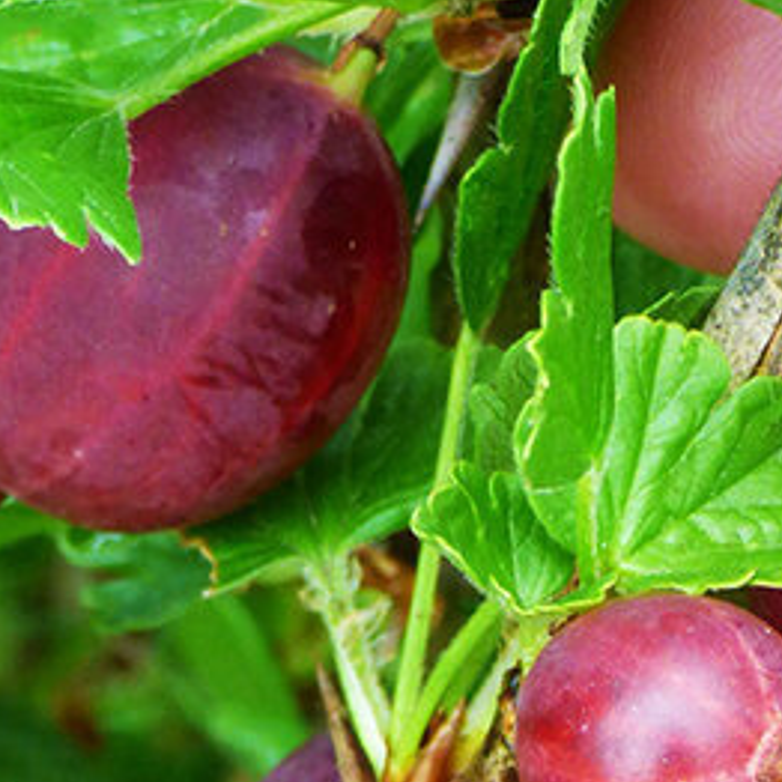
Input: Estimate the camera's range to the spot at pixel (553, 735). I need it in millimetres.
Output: Its depth is about 129 mm.
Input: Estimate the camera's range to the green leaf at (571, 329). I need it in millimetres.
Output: Its depth is about 132 mm.
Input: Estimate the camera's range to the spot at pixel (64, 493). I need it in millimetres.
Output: Its depth is about 162 mm.
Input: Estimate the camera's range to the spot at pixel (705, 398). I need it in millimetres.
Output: Its depth is about 138 mm.
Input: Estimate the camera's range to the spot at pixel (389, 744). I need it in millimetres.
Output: Its depth is about 155 mm.
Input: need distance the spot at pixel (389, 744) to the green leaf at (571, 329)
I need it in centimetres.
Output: About 3.1 cm.
